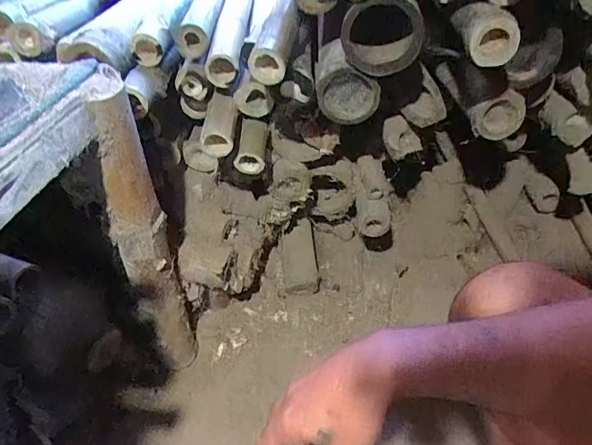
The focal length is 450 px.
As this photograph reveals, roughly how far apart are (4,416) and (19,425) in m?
0.02

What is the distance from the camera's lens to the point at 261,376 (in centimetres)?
79.3

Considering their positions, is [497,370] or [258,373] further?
[258,373]

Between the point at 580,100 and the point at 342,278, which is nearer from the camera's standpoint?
the point at 580,100

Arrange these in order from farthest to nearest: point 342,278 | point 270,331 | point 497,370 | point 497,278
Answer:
point 342,278 → point 270,331 → point 497,278 → point 497,370

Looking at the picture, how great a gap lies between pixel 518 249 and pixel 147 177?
32.52 inches

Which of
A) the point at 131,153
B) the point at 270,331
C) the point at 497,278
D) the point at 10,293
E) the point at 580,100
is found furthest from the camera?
the point at 270,331

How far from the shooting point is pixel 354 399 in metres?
0.32

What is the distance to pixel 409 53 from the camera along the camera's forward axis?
23.47 inches

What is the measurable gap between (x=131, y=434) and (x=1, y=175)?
51.7 centimetres

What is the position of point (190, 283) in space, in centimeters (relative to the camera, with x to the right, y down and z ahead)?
(-17.9, 10.4, 76.0)

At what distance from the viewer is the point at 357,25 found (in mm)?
621

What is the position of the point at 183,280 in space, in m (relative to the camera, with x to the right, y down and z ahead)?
(-0.186, 0.095, 0.739)

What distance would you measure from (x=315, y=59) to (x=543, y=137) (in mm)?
494

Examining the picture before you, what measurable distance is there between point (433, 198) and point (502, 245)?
190mm

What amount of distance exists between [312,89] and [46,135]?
13.60 inches

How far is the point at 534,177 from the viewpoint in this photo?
1.01m

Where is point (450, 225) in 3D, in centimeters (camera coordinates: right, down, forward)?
(34.8, 0.8, 100.6)

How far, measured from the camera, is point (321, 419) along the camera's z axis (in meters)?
0.33

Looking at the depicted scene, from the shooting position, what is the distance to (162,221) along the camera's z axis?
63.3 centimetres

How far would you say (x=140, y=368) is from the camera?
761 mm

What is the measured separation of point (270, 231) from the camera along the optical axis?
33.45 inches

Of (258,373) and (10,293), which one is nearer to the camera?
(10,293)
